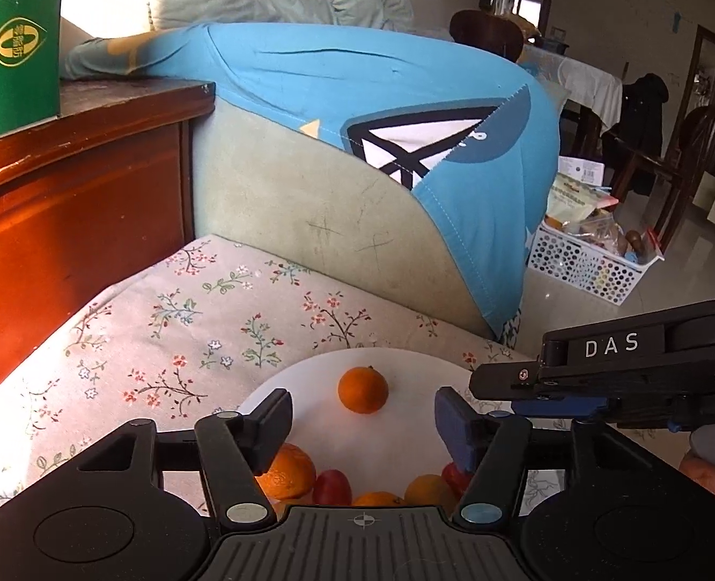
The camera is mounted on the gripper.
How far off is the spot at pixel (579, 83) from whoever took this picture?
174 cm
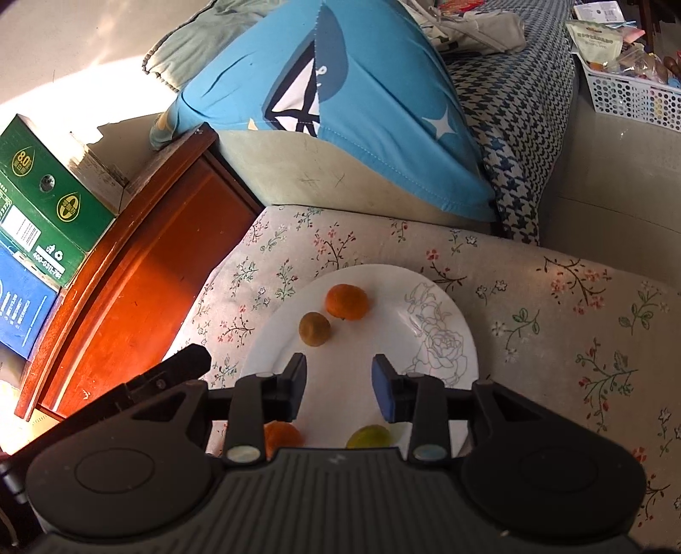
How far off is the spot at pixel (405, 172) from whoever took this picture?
22 cm
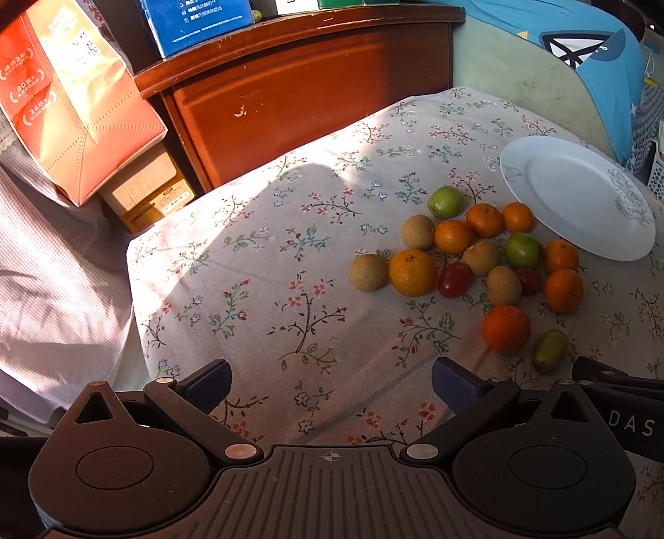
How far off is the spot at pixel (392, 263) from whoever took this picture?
21 cm
